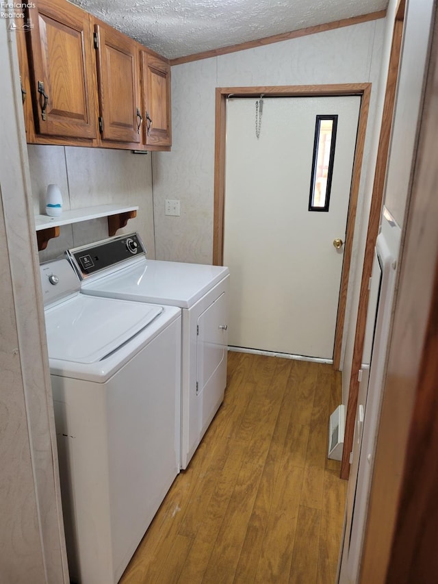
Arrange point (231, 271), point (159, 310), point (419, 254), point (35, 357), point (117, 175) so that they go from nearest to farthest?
1. point (419, 254)
2. point (35, 357)
3. point (159, 310)
4. point (117, 175)
5. point (231, 271)

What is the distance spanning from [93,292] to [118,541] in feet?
3.61

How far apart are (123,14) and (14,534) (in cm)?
218

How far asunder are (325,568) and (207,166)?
2494mm

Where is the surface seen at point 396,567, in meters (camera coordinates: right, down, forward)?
(0.17, 0.26, 0.39)

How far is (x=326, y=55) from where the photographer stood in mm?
2639

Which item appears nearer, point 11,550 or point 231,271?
point 11,550

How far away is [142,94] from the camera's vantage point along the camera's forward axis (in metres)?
2.27

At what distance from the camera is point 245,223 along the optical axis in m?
3.14

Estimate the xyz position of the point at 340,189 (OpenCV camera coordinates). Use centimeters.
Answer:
(86, -72, 291)

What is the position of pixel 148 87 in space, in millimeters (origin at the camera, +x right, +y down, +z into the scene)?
(-397, -1157, 2330)

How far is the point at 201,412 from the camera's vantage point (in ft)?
7.36

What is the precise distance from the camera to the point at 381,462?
0.53 metres

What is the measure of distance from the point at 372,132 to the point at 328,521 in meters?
2.18

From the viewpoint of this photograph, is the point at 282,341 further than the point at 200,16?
Yes

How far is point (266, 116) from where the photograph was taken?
9.54 feet

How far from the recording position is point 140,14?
2.00m

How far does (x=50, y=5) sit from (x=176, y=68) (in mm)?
1527

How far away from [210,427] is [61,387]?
1329 millimetres

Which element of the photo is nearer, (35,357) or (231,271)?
(35,357)

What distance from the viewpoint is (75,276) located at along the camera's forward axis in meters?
2.01

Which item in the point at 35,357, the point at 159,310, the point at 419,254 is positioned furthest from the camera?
the point at 159,310

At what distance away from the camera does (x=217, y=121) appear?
2.91 meters
